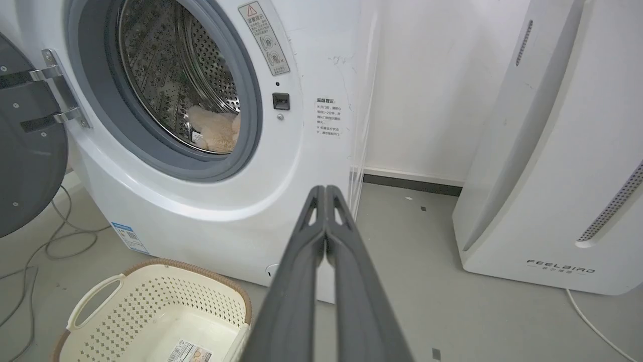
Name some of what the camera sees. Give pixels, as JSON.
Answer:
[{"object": "label sticker", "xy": [188, 352]}]

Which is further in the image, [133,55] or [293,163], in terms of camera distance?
[133,55]

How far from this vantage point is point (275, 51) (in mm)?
298

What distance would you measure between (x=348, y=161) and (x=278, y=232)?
0.214 m

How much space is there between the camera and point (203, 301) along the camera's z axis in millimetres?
544

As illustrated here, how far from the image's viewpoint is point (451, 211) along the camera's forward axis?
85.0 cm

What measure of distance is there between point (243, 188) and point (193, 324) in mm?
367

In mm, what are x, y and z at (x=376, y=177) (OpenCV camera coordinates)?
(218, -3, 964)

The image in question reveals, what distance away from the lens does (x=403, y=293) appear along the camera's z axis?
62.0cm

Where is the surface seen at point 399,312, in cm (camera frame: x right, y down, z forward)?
(18.9, 32.0, 58.0)

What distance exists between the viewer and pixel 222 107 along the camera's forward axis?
0.659 metres

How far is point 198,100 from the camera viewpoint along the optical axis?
0.632 meters

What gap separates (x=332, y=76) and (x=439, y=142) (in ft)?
2.143

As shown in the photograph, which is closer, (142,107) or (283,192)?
(283,192)

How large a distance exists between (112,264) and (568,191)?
1.114 m

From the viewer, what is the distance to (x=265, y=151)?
1.279ft

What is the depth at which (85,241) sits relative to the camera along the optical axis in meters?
0.771
